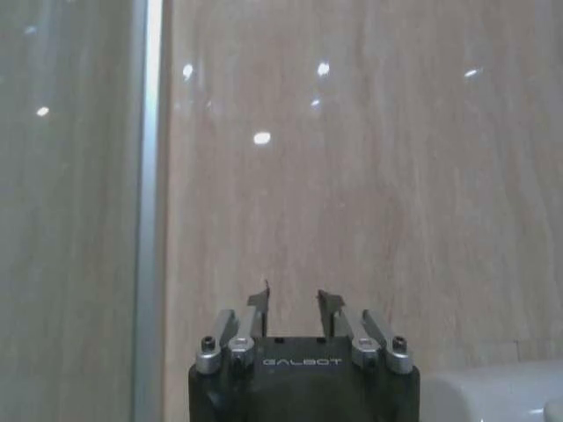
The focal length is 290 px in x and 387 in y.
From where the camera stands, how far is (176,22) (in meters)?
0.496

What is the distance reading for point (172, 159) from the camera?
1.428 feet

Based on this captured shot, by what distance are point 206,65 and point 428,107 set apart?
0.379 metres

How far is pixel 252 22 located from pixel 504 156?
0.460 meters

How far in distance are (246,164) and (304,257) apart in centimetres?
13.9

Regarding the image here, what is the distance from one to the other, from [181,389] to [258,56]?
1.316 ft

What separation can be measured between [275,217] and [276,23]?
27.0cm

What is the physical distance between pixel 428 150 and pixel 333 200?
0.572 feet

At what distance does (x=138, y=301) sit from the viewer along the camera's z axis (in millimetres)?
377

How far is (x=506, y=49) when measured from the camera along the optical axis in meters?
0.517

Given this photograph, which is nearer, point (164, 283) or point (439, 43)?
point (164, 283)

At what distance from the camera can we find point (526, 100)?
495mm

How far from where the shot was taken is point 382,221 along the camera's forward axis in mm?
428

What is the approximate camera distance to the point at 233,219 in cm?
42.1

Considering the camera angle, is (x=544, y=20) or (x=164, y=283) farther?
(x=544, y=20)

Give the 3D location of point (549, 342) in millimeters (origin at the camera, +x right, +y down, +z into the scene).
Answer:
(376, 134, 397)

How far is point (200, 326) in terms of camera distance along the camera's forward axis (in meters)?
0.387

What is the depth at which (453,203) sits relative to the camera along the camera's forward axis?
440 mm

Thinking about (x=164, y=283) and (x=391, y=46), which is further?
(x=391, y=46)

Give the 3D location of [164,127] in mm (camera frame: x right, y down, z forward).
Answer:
(-182, -101, 437)

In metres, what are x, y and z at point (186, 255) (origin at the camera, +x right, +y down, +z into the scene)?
(-0.137, 0.042, 0.406)
